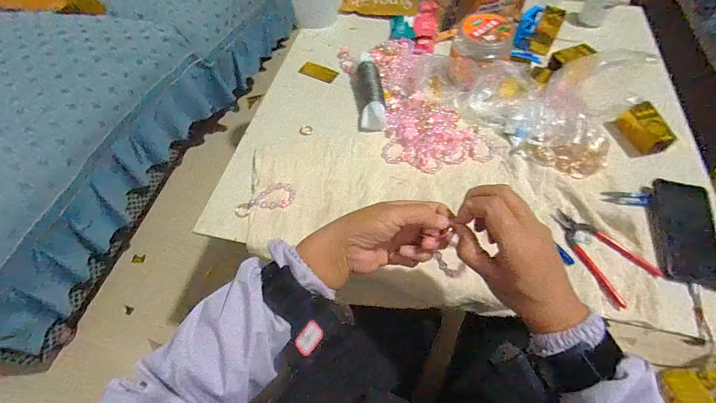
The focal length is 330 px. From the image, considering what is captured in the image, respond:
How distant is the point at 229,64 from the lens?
1186 mm

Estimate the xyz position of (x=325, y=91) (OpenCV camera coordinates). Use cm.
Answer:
(-6.5, -22.1, 66.2)

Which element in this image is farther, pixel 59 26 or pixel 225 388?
pixel 59 26

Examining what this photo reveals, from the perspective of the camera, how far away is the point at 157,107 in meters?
0.981

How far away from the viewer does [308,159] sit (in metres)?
0.578

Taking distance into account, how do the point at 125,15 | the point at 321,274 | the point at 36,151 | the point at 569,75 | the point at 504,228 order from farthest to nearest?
the point at 125,15 → the point at 36,151 → the point at 569,75 → the point at 321,274 → the point at 504,228

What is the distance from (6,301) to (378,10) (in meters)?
1.045

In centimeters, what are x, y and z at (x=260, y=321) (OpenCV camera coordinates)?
(-8.8, 10.8, 29.6)

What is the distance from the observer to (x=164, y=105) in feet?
3.265

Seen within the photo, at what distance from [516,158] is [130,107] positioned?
0.974m

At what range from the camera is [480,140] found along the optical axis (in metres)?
0.580

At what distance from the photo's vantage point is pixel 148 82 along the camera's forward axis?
940 millimetres

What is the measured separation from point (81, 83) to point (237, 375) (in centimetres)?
91.3

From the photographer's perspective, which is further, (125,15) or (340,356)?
(125,15)

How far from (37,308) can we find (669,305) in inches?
47.47

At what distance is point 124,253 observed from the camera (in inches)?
41.47

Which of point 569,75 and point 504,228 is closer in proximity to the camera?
point 504,228

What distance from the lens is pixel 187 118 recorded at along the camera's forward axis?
108.4 centimetres

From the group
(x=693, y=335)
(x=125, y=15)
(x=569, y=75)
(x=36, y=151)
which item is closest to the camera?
(x=693, y=335)

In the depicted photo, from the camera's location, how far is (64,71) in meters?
0.818

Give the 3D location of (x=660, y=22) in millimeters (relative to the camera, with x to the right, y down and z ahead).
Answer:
(1054, -623, 1143)

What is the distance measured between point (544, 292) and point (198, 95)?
1153 millimetres

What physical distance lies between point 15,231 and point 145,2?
0.787 meters
